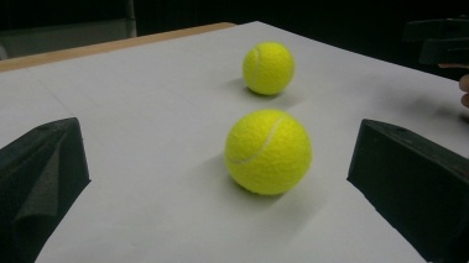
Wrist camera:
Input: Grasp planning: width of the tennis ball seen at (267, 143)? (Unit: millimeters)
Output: 64
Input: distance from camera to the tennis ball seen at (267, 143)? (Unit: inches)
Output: 7.5
